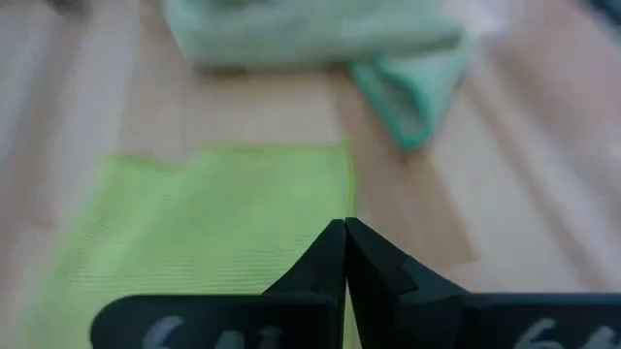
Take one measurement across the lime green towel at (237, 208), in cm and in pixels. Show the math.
Actual size: about 16.0 cm
Edges: (52, 268), (350, 172)
Size in the image = sqrt((350 - 52)^2 + (268 - 172)^2) = 313 px
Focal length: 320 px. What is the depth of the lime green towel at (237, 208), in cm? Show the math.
Depth = focal length * actual size / size in the image = 320 * 16.0 / 313 = 16.4 cm
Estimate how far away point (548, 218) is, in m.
0.142
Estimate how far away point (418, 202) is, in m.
0.155
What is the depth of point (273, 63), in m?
0.215
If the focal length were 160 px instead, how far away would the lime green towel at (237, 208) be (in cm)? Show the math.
Depth = focal length * actual size / size in the image = 160 * 16.0 / 313 = 8.2 cm
